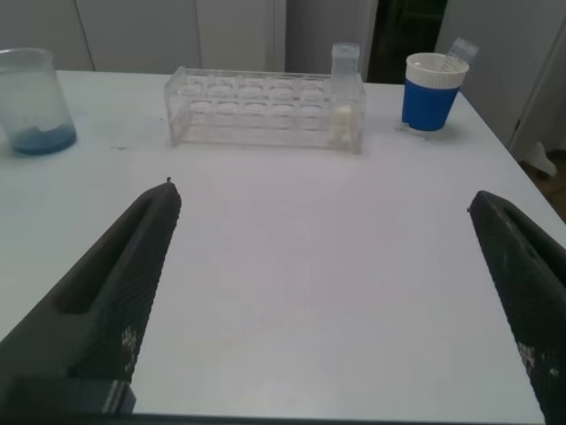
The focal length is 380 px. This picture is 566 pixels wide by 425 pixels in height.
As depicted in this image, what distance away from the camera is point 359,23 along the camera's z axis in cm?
112.2

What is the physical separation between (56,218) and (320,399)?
300 mm

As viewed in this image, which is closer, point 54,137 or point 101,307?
point 101,307

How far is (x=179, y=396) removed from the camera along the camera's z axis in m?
0.245

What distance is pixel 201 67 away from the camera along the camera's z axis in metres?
1.388

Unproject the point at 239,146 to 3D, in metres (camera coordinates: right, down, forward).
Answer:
(-0.053, -0.082, 0.482)

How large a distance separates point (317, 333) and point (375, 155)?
26.6cm

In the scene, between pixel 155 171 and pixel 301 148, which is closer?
pixel 155 171

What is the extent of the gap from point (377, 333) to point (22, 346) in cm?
25.0

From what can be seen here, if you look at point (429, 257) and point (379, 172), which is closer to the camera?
point (429, 257)

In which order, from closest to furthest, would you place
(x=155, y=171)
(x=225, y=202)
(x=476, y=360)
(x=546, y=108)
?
1. (x=476, y=360)
2. (x=225, y=202)
3. (x=155, y=171)
4. (x=546, y=108)

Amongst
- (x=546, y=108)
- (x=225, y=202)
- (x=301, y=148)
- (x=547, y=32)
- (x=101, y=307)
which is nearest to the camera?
(x=101, y=307)

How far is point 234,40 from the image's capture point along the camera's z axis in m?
1.176

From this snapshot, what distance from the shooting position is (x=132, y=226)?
3.94 inches

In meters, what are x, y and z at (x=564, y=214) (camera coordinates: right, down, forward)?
(1.123, 0.007, 1.482)

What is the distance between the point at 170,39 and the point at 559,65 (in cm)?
141.7

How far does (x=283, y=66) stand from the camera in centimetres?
113.1

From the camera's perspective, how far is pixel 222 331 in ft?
0.922

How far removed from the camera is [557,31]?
4.229 feet

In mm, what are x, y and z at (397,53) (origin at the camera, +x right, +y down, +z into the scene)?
(739, -1017, 2438)

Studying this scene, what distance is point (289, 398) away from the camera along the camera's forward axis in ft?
0.799

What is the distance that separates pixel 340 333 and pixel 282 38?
0.980m

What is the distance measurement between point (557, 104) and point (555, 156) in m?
0.354
